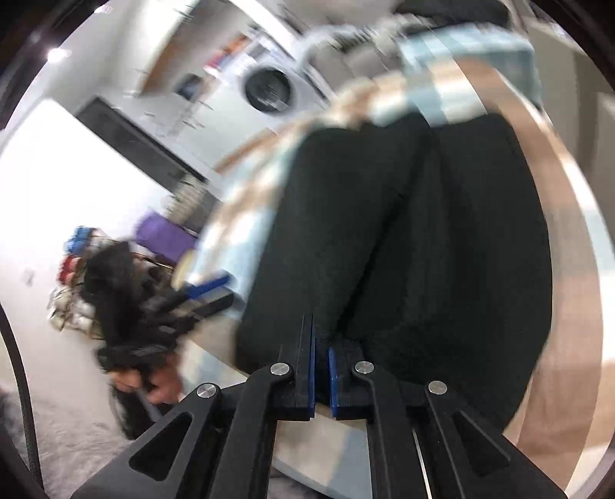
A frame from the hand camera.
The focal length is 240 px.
the spot at pixel (326, 76)/the spot at pixel (156, 103) closer to camera	The spot at pixel (326, 76)
the spot at pixel (280, 412)/the spot at pixel (359, 78) closer to camera	The spot at pixel (280, 412)
the spot at pixel (387, 68)/the spot at pixel (246, 188) closer to camera	The spot at pixel (246, 188)
the spot at pixel (313, 81) depth estimate	1.48 metres
